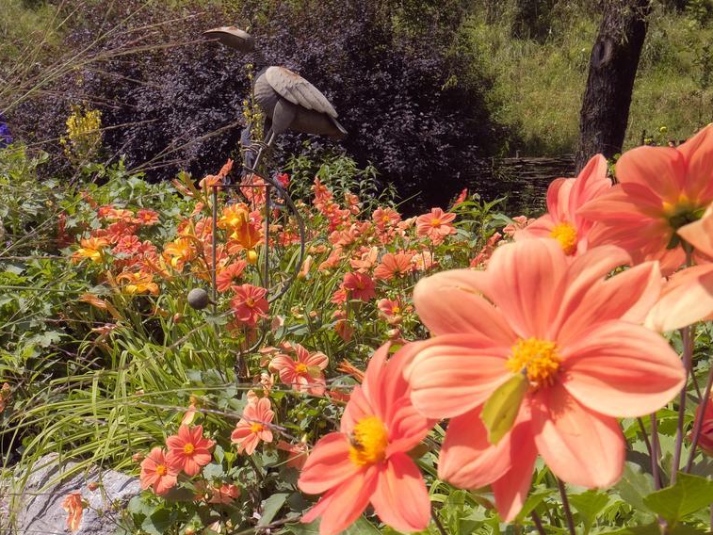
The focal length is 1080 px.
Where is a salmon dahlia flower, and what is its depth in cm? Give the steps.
Pixel: (553, 361)
Edge pixels: (440, 457), (659, 276)
Size in the image = √((659 − 440)² + (457 − 276)²) = 284 px
Real size ≈ 10.2 cm
Distance from the camera = focal length × real size ÷ size in the image = 1080 × 10.2 ÷ 284 = 38.8 cm
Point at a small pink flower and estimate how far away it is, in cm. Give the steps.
Pixel: (372, 455)
Edge pixels: (339, 532), (401, 349)
Size in the image = √((401 − 339)² + (532 − 349)²) = 193 px
Real size ≈ 7.8 cm
Distance from the camera = focal length × real size ÷ size in the image = 1080 × 7.8 ÷ 193 = 43.6 cm
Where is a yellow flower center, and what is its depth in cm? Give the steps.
Pixel: (535, 360)
Edge pixels: (512, 350), (558, 369)
Size in the image = √((558 − 512)² + (369 − 350)²) = 50 px
Real size ≈ 1.8 cm
Distance from the camera = focal length × real size ÷ size in the image = 1080 × 1.8 ÷ 50 = 38.9 cm
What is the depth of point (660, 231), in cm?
42.8
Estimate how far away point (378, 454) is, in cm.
43.6
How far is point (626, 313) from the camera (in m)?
0.388
